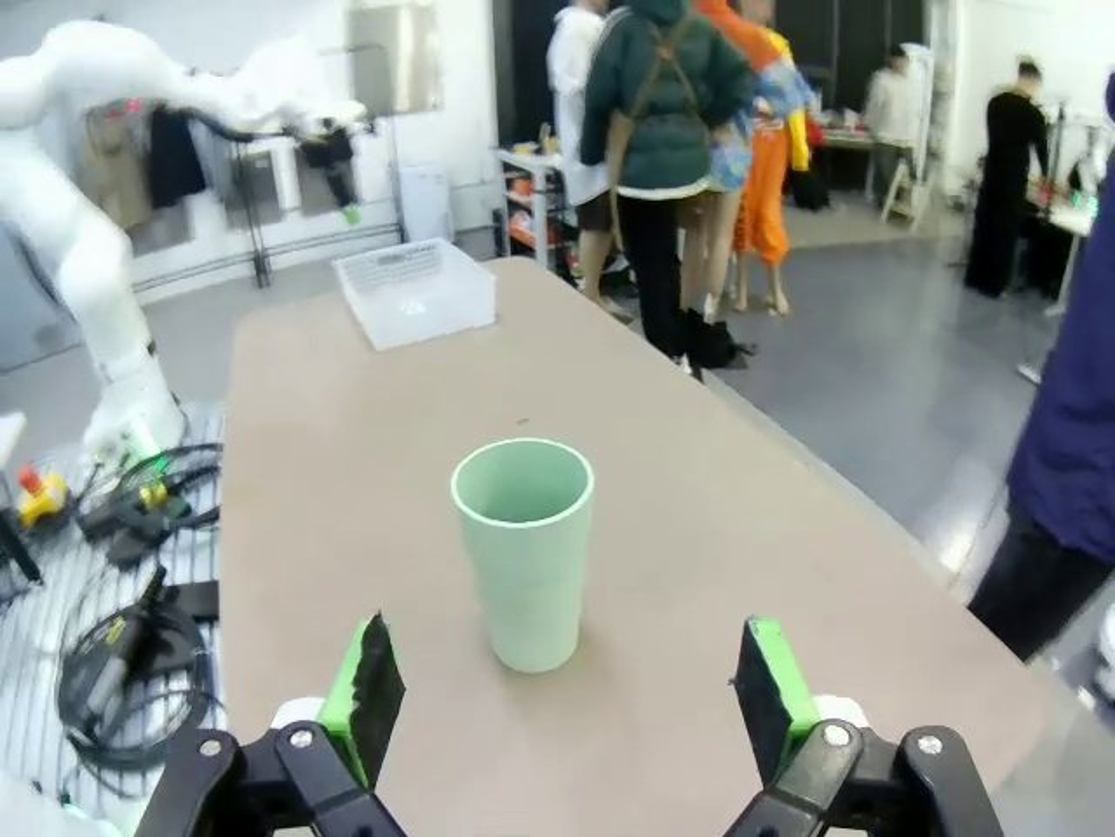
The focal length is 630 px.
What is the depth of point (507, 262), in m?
1.202
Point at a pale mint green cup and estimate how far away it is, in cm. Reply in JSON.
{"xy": [525, 550], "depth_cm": 36.1}
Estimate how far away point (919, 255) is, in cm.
394.2
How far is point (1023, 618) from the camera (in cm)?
70.2
